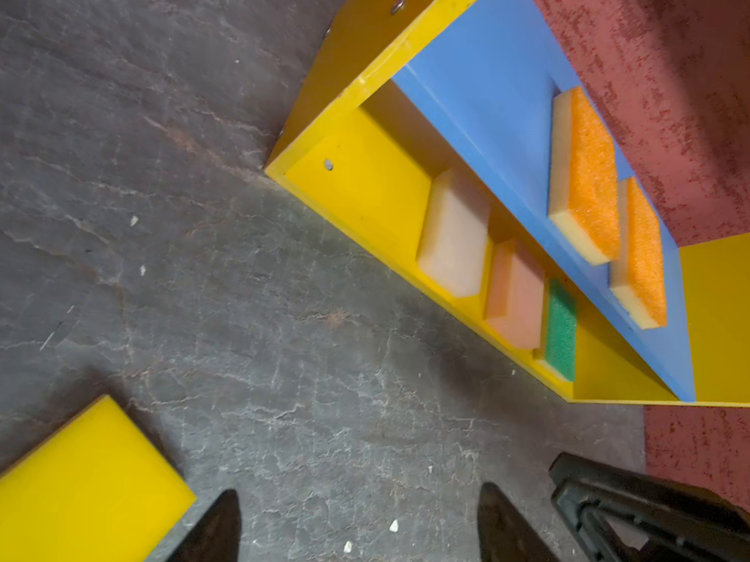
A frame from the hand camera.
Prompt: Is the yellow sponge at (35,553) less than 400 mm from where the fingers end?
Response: yes

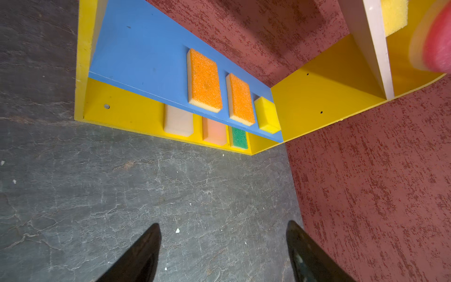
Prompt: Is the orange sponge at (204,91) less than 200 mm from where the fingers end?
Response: no

